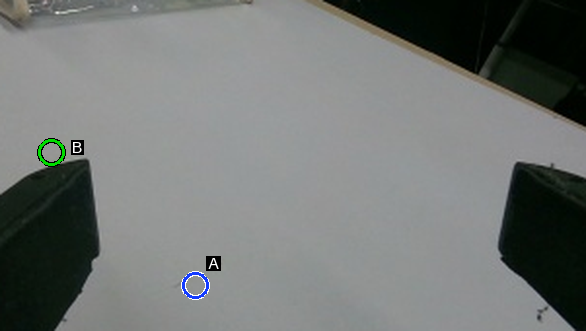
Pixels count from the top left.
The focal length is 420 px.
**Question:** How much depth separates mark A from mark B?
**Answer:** 3.4 centimeters

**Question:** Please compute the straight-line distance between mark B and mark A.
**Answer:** 10.3 centimeters

